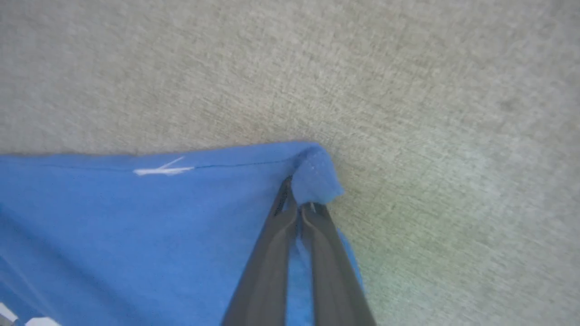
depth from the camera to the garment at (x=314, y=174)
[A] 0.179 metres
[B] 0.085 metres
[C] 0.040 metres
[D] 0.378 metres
[B]
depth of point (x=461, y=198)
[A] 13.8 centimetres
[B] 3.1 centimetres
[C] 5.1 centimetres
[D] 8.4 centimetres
[D]
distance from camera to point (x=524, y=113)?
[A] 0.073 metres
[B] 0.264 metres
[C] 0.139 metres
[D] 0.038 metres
[A]
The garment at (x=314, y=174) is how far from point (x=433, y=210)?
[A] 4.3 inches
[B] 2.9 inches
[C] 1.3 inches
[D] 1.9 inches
[D]
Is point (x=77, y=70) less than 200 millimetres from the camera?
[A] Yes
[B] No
[A]
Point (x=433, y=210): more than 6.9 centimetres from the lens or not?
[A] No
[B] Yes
[B]
